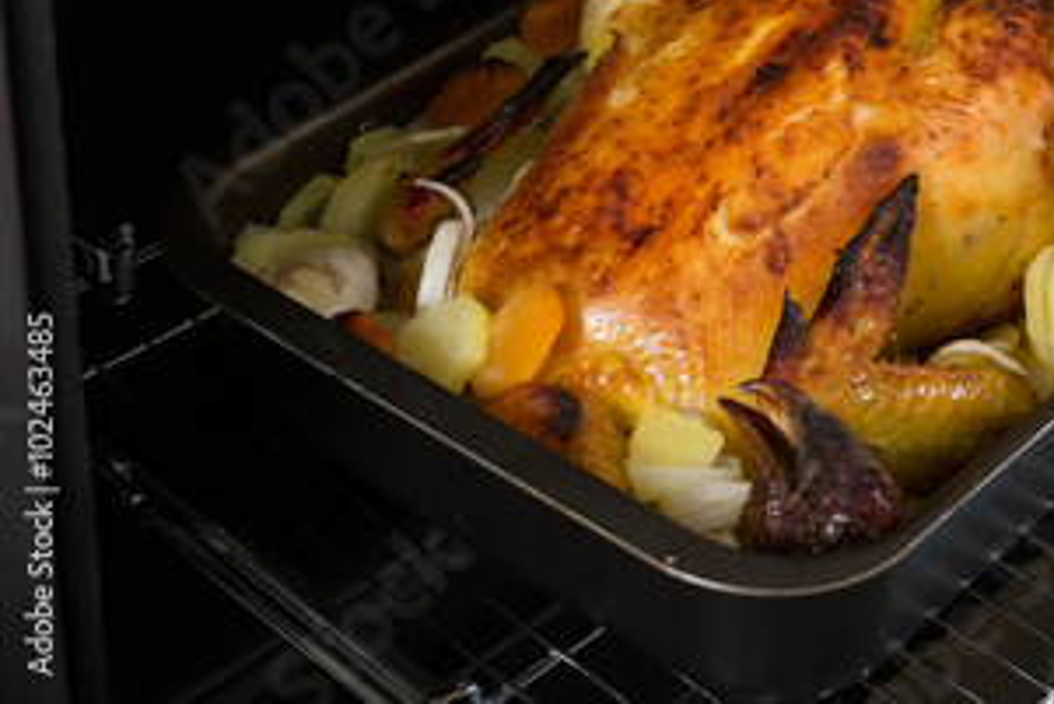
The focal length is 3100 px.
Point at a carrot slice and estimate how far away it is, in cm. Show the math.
Location: (519, 341)
Opposite edges: (481, 397), (551, 288)
Size in the image = sqrt((551 - 481)^2 + (397 - 288)^2) = 130 px
True size: about 5.0 cm
Distance from the camera = focal length * true size / size in the image = 3100 * 5.0 / 130 = 119.2 cm
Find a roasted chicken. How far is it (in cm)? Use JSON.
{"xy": [803, 162], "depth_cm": 124.3}
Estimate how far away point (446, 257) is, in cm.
125.6
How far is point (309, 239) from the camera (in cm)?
126.9
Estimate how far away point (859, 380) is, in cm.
119.8
